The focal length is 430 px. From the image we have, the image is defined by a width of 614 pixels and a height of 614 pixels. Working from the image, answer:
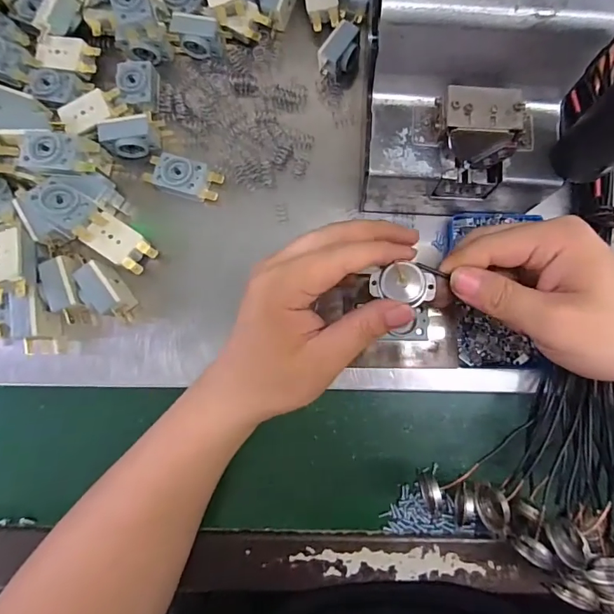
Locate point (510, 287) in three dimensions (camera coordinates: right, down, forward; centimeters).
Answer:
(10.9, -1.1, 21.8)

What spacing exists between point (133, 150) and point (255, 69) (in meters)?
0.123

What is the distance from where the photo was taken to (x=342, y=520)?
336 mm

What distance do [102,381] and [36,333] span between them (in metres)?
0.054

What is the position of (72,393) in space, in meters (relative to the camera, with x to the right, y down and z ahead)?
(-0.276, 0.097, 0.566)

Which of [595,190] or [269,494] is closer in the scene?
[595,190]

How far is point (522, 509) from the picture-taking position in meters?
0.279

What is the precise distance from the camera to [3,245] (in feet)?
0.999

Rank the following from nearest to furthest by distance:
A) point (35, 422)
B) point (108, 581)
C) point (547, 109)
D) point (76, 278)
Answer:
1. point (547, 109)
2. point (108, 581)
3. point (76, 278)
4. point (35, 422)

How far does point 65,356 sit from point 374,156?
26.3 cm

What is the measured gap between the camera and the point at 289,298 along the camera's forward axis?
0.743 ft

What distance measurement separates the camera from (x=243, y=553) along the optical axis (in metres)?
0.338

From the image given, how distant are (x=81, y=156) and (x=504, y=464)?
1.265ft

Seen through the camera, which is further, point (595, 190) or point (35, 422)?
point (35, 422)

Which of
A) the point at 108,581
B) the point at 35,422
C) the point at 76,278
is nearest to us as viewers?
the point at 108,581

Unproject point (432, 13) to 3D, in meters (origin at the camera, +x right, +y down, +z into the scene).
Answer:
(0.061, -0.144, 0.189)

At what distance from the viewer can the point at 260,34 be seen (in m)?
0.341

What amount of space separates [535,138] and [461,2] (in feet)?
0.325

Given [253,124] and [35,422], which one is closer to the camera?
[253,124]

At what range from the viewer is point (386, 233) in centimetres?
23.7

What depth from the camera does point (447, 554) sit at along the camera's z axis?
0.324 metres

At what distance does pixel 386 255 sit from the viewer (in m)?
0.229

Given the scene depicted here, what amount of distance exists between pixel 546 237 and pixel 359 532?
0.250 meters
